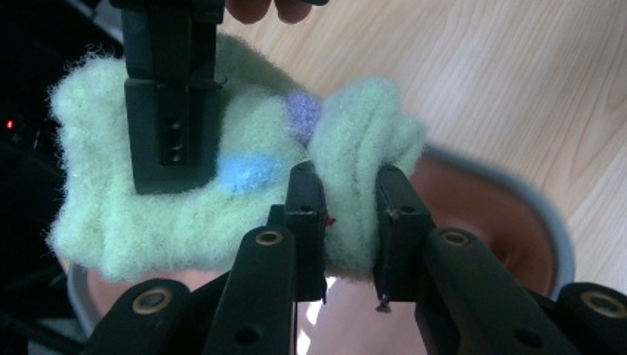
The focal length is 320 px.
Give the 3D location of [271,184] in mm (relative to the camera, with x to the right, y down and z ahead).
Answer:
(-13, 2, 98)

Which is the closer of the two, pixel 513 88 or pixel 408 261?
pixel 408 261

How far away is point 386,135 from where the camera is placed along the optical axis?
9.6 cm

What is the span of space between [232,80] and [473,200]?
0.429 feet

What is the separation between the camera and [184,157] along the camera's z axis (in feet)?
0.292

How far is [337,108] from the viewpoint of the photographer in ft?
0.322

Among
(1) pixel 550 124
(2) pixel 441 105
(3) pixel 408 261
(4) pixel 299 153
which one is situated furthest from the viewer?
(2) pixel 441 105

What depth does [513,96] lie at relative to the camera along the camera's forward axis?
0.222 meters

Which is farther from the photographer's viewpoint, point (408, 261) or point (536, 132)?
point (536, 132)

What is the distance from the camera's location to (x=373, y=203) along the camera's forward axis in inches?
3.52

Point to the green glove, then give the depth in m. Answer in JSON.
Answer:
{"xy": [185, 200], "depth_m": 0.096}

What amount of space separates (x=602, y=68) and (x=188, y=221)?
0.260m

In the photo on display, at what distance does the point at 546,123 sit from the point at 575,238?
0.075 meters

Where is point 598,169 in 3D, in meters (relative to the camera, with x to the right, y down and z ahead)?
(0.166, -0.005, 0.186)

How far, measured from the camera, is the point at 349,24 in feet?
1.049

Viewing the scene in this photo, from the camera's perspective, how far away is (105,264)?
0.295 feet

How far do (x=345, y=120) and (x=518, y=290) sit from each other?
5.9 centimetres

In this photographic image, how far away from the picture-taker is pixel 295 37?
35.1cm
